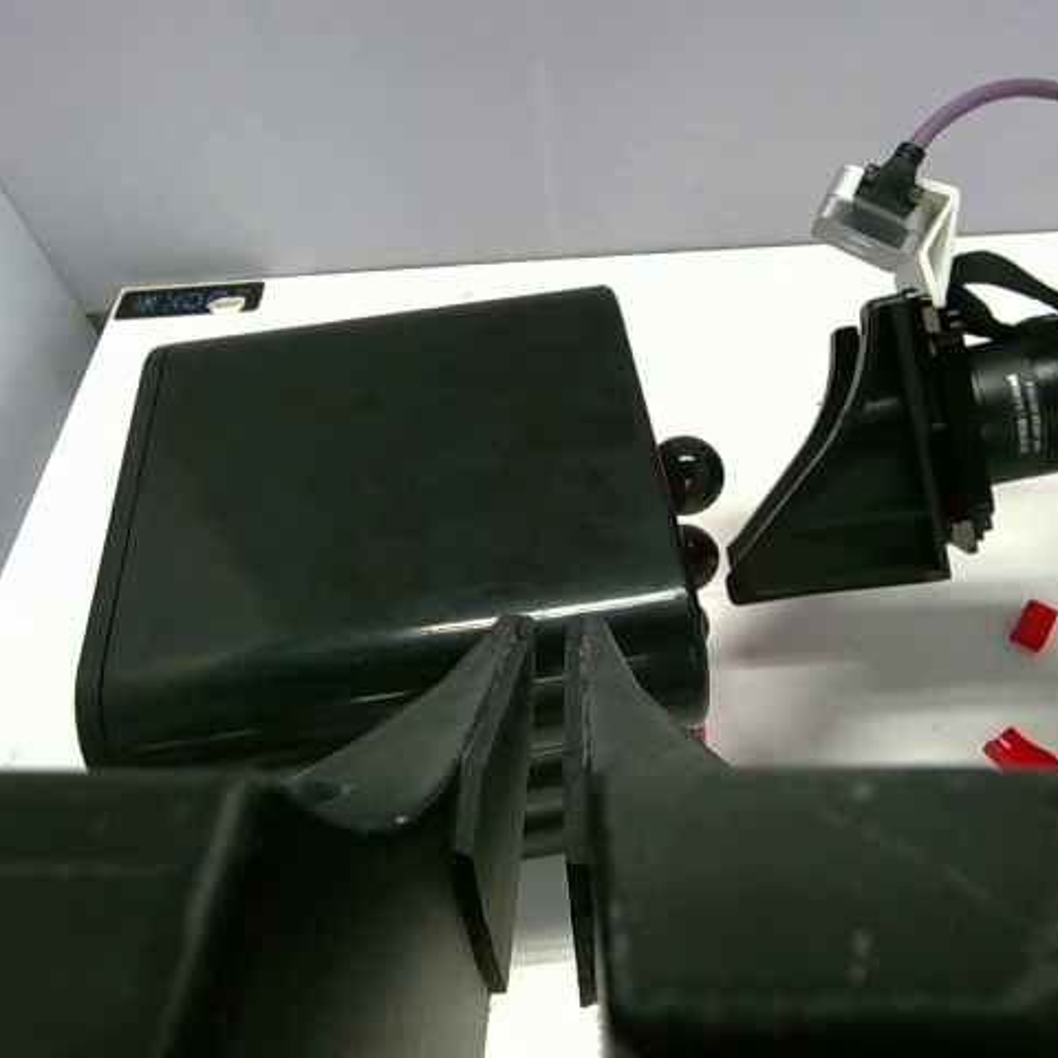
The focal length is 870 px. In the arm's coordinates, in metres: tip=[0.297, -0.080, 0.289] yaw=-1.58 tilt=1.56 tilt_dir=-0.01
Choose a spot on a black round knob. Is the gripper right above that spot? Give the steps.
Black round knob: pixel (693, 463)
Where the gripper would land: (577, 983)
Error right in the picture ~ 0.046 m
Error up in the picture ~ 0.145 m
Picture right, in the arm's axes = (cos(yaw), sin(yaw)) = (cos(-1.58), sin(-1.58)) = (-0.009, -1.000)
Picture up, in the arm's axes = (-sin(yaw), cos(yaw)) = (1.000, -0.009)
Move = error right * picture right + error up * picture up = 0.046 * (-0.009, -1.000) + 0.145 * (1.000, -0.009) = (0.145, -0.047) m
New position = tip + move = (0.297, -0.080) + (0.145, -0.047) = (0.442, -0.127) m
Distance to move = sqrt(0.145**2 + (-0.047)**2) = 0.152 m
Lined up (within 0.02 m)? 0.152 >= 0.02, so no
